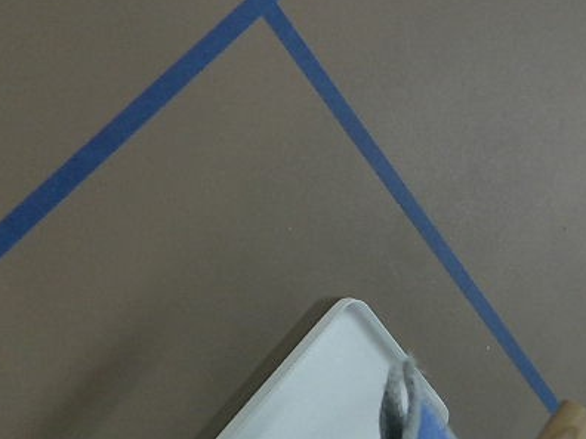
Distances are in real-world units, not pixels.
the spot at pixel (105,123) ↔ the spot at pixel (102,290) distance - 70 mm
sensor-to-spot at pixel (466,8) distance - 379 mm
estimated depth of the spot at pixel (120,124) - 291 mm
